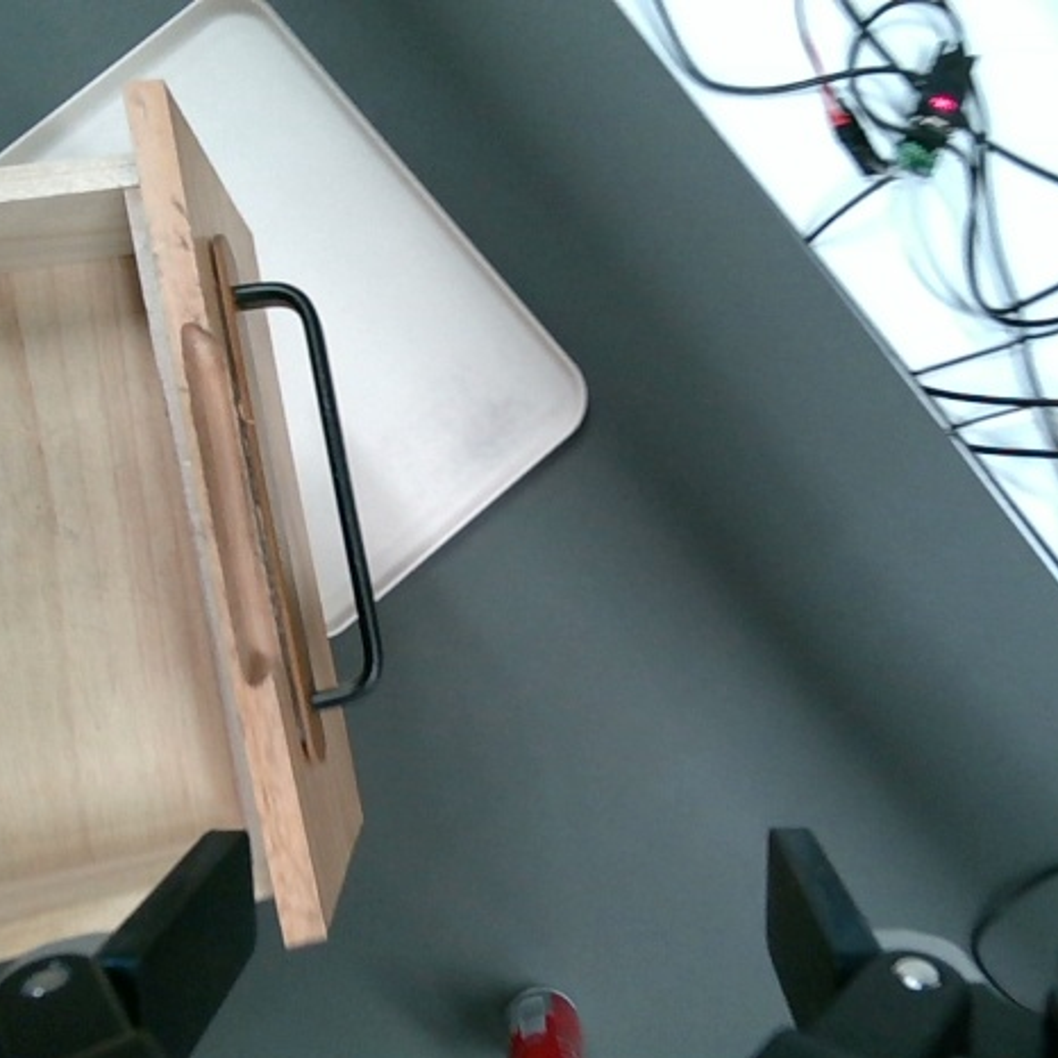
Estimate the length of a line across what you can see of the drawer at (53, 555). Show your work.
True size ≈ 28.0 cm
Edge pixels: (13, 170), (92, 931)
Size in the image = sqrt((92 - 13)^2 + (931 - 170)^2) = 765 px
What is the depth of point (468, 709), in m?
0.60
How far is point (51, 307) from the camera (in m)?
0.38
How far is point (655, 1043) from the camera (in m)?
0.62
